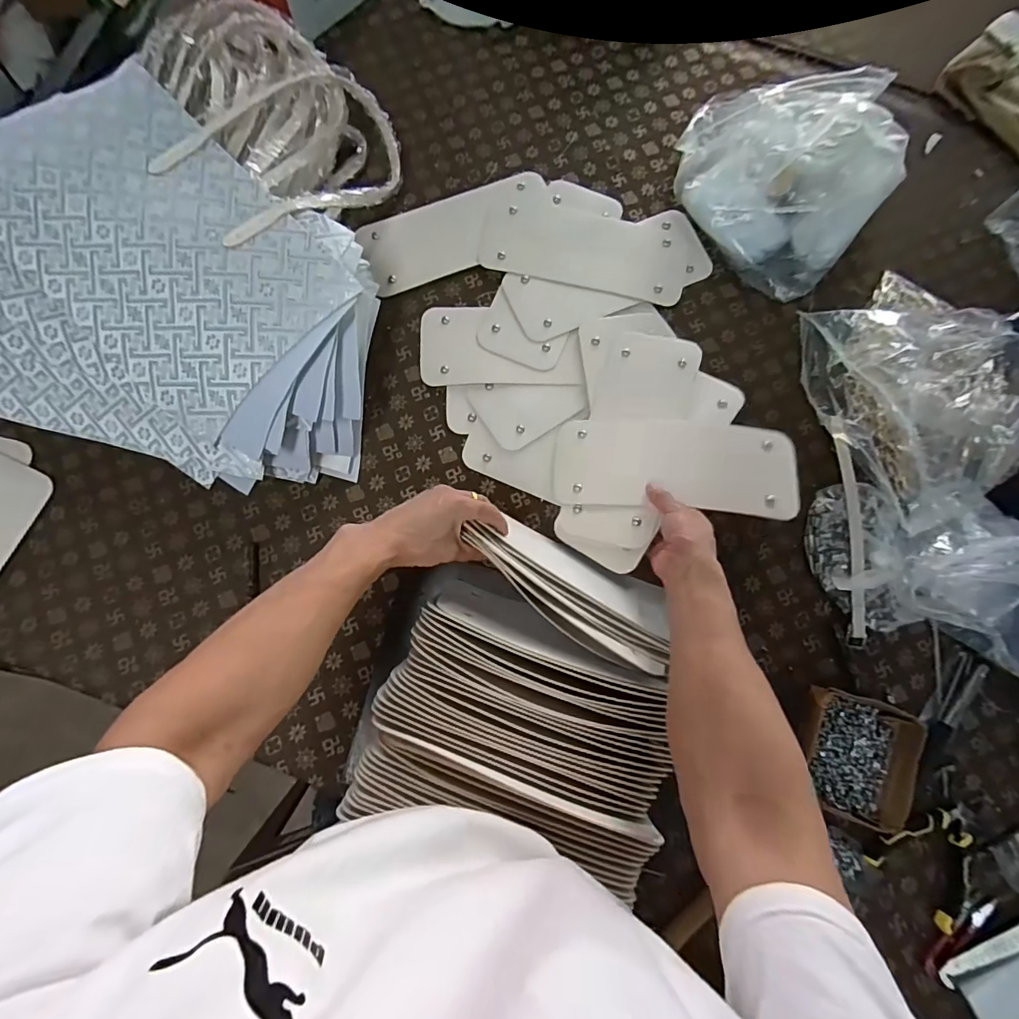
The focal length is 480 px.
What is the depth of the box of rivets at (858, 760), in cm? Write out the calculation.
Edge pixels: (867, 697), (867, 828)
Real size ≈ 16.1 cm
Size in pixels = 828 − 697 = 131 px
Depth = focal length × real size ÷ size in pixels = 480 × 16.1 ÷ 131 = 59.0 cm
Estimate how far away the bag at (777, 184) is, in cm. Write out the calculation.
Edge pixels: (791, 81), (791, 301)
Real size ≈ 30.8 cm
Size in pixels = 301 − 81 = 220 px
Depth = focal length × real size ÷ size in pixels = 480 × 30.8 ÷ 220 = 67.2 cm
